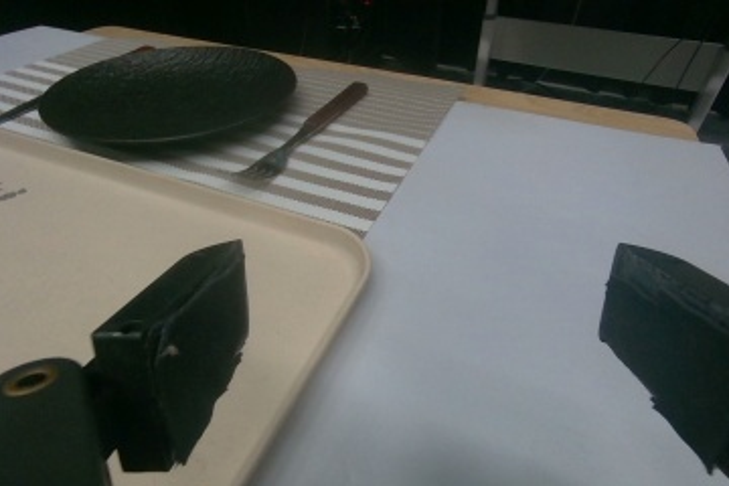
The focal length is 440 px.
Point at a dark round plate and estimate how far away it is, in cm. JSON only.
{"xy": [165, 96], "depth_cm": 40.3}
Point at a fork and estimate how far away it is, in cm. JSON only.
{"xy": [268, 167], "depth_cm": 32.4}
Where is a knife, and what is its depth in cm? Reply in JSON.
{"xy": [7, 116], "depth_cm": 38.0}
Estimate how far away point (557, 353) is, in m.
0.206
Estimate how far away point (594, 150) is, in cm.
35.7
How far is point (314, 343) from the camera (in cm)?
20.7
